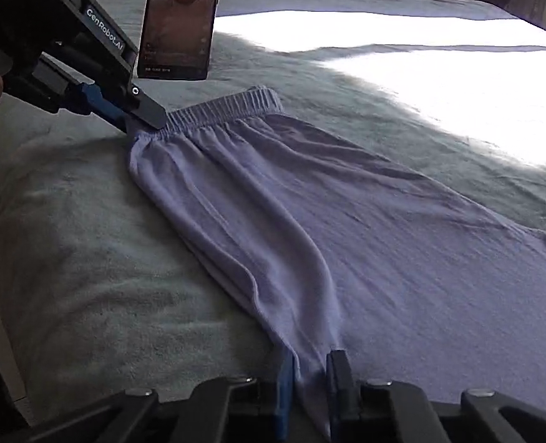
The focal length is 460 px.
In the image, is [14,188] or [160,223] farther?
[14,188]

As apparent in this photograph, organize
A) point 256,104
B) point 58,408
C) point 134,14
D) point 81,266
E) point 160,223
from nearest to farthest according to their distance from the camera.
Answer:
point 58,408
point 81,266
point 160,223
point 256,104
point 134,14

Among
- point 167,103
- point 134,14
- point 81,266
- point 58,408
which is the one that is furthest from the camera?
point 134,14

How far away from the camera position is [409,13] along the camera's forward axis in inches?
42.14

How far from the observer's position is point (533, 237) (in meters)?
0.248

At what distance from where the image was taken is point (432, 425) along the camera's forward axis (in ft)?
0.240

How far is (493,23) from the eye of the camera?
123.8 cm

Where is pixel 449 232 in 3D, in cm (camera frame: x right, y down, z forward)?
(9.6, 0.5, 24.2)

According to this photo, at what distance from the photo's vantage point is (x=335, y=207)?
254mm

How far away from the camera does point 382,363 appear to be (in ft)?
0.546

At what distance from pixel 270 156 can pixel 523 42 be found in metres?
1.091

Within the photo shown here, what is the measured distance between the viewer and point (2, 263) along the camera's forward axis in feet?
0.776

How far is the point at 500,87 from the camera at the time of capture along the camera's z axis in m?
0.555

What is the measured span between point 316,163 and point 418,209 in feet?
0.232

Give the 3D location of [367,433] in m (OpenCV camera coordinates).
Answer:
(0.019, 0.044, 0.088)

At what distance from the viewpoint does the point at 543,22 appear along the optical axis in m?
2.187

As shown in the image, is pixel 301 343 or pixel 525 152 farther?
pixel 525 152

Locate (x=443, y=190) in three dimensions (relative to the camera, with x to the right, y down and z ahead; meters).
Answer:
(0.105, -0.020, 0.273)

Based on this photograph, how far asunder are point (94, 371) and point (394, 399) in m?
0.120

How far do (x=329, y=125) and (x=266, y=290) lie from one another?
0.686ft

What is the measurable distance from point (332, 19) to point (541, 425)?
2.867 feet

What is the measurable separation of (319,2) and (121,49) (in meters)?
0.864

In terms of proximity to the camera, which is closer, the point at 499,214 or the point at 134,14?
the point at 499,214
